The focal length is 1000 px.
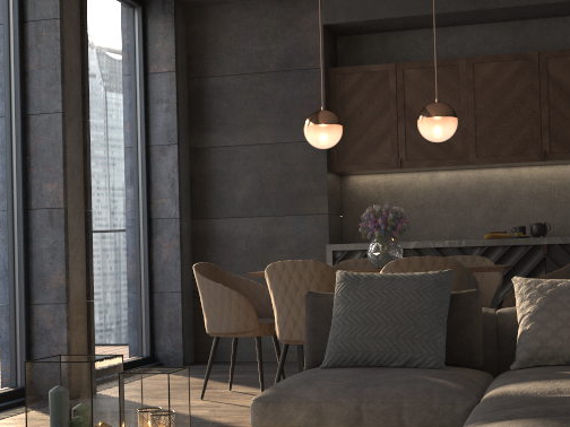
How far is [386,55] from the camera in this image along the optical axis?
28.0ft

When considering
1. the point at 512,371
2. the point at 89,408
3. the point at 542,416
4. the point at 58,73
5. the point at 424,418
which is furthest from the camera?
the point at 58,73

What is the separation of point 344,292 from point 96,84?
3783 mm

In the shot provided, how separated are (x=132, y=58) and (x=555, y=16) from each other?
3441mm

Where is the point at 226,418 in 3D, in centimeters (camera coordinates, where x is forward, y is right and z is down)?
(530, -31, 109)

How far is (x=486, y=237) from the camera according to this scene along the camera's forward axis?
7.77 meters

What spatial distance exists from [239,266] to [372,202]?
1.26m

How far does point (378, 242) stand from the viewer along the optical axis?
232 inches

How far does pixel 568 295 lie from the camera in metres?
4.12

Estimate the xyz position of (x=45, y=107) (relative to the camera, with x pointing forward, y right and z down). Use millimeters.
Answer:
(6340, -1510, -667)

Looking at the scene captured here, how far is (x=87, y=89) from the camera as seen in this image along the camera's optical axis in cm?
666

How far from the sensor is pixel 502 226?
26.9 feet

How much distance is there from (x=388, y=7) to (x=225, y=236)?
7.53 feet

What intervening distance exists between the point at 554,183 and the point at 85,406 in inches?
242

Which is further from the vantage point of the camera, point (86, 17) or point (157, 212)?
point (157, 212)

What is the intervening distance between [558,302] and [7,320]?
3.50m

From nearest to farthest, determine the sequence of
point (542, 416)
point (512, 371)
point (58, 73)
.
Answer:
point (542, 416) < point (512, 371) < point (58, 73)

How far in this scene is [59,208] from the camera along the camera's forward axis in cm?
629

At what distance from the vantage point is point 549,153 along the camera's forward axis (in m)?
7.78

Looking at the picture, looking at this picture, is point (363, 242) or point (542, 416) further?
point (363, 242)

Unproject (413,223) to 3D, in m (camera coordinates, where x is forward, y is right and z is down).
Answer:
(8.41, 1.08, 0.08)

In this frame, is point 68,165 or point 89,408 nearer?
point 89,408

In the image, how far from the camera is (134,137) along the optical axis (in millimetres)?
8050
